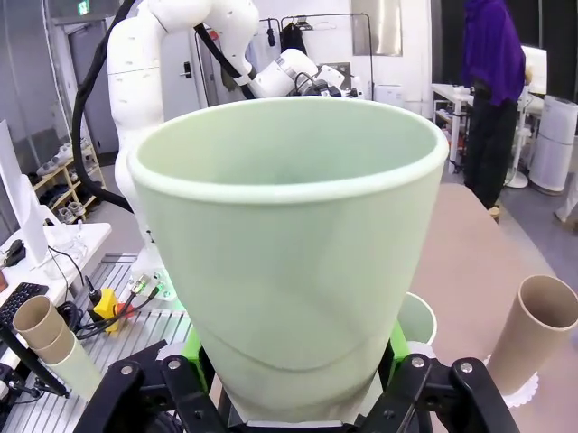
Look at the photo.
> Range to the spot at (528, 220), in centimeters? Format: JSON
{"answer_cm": 203.5}
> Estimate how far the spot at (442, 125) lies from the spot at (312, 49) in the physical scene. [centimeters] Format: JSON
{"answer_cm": 173.1}
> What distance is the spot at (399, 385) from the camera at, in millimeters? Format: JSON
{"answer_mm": 86}
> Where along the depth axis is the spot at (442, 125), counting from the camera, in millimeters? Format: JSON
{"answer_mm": 2903}
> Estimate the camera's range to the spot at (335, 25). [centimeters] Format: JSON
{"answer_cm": 328.7}
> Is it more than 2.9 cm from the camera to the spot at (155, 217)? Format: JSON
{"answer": true}
